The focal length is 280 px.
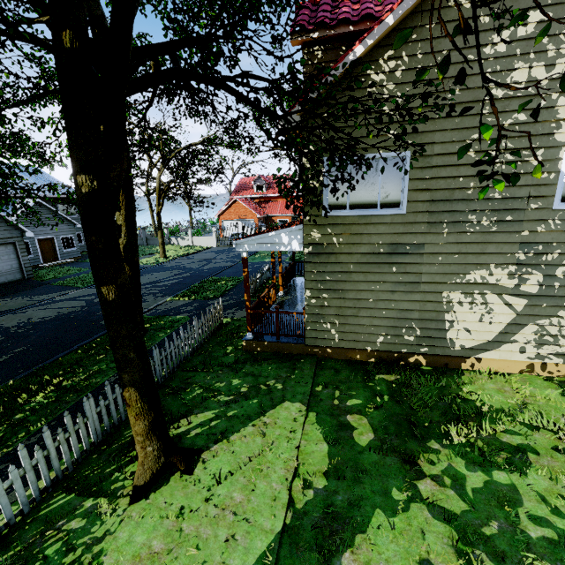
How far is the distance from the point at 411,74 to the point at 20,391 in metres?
12.4

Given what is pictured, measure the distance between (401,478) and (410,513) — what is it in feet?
1.83

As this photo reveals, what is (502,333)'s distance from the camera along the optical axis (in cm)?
710

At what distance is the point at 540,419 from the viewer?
5.75 meters

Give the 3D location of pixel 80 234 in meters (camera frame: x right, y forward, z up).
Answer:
(-22.30, 31.23, 5.32)

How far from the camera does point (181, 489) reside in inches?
180

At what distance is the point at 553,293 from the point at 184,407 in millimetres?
8998

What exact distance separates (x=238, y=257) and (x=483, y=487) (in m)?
24.3

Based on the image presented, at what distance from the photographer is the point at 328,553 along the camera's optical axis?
3.67 m

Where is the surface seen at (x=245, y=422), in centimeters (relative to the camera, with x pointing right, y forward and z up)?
(-77, 595, -294)

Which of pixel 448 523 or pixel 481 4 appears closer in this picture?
pixel 481 4

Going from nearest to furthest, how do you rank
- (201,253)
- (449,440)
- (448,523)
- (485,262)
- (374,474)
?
(448,523) < (374,474) < (449,440) < (485,262) < (201,253)

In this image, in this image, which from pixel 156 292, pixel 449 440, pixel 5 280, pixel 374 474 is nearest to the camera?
pixel 374 474

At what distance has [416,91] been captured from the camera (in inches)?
243

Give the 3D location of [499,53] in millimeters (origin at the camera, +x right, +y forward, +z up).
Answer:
(4375, 5703, 4625)

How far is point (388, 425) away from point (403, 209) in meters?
4.86

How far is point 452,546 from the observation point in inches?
146

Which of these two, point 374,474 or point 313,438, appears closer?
point 374,474

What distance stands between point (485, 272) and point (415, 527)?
18.2ft

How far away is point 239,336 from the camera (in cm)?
998

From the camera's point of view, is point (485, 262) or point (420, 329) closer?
point (485, 262)

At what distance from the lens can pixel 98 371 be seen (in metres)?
8.32

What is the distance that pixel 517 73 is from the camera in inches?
225
